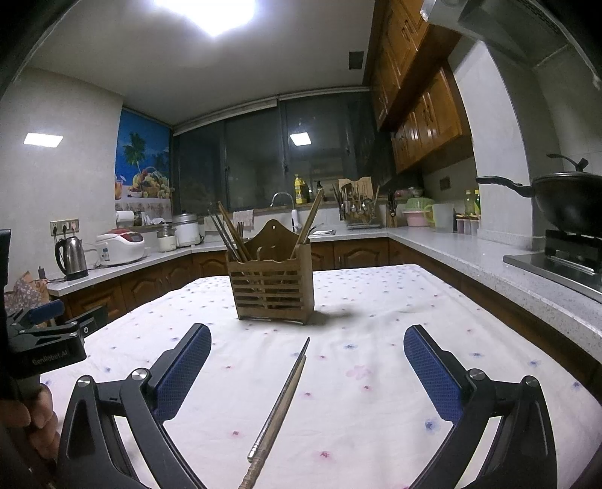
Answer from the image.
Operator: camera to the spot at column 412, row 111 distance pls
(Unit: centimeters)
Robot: 120.1 cm
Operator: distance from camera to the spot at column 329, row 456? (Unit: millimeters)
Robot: 132 mm
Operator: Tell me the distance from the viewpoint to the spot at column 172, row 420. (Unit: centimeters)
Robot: 16.2 cm
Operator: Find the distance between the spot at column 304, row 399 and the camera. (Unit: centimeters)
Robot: 20.6 cm
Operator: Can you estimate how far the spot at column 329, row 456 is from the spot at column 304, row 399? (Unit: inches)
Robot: 3.1 in
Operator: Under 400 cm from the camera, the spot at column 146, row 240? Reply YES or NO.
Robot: YES
